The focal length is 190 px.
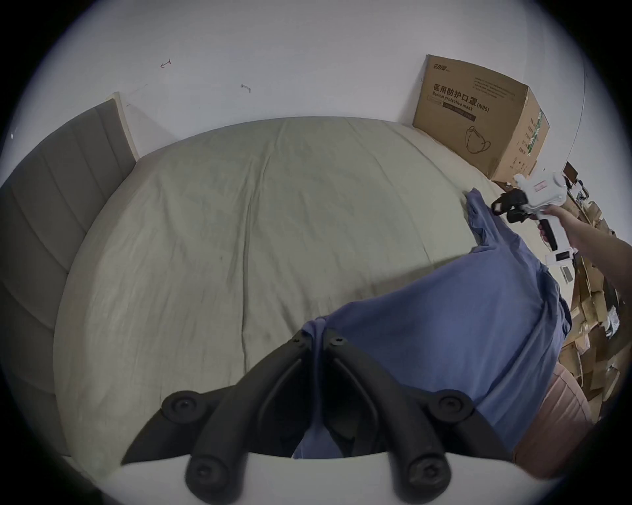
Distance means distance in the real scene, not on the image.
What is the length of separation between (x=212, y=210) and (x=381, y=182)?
0.334 meters

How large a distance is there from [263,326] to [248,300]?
36 mm

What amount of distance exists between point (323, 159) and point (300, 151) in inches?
3.09

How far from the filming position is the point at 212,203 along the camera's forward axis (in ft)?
0.980

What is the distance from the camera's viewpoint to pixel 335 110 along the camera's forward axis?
0.732m

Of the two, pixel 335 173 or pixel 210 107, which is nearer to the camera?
pixel 335 173

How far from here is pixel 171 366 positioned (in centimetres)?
14.0

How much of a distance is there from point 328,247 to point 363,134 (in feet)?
1.788

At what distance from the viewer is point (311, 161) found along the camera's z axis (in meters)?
0.399

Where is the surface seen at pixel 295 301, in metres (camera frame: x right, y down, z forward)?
(-0.023, 0.053, 0.200)

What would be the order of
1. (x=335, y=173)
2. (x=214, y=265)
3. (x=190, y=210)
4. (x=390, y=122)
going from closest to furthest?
(x=214, y=265), (x=190, y=210), (x=335, y=173), (x=390, y=122)

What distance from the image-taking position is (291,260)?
0.764 ft

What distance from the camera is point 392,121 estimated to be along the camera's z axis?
2.749ft

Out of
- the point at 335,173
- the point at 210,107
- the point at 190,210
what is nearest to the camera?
the point at 190,210

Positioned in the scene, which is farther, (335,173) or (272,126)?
(272,126)

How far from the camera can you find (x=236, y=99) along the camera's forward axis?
1.864 ft

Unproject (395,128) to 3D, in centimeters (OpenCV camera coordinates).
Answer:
(37.4, -59.1, 70.6)

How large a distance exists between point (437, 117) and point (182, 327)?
123.5 centimetres

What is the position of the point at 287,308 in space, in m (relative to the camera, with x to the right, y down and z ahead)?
(-0.031, 0.059, 0.195)

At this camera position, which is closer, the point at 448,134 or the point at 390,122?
the point at 448,134

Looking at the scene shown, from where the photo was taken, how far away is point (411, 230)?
0.910 ft

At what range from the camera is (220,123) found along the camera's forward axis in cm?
62.6

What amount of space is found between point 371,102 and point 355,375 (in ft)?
3.560
